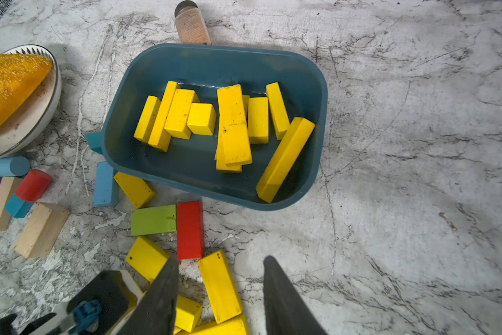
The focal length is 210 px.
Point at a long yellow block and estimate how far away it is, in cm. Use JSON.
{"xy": [144, 128], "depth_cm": 28.3}
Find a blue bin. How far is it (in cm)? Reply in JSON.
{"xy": [204, 68], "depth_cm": 28.5}
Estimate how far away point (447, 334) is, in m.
0.190
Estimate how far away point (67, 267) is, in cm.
28.0
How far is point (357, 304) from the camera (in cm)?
20.8
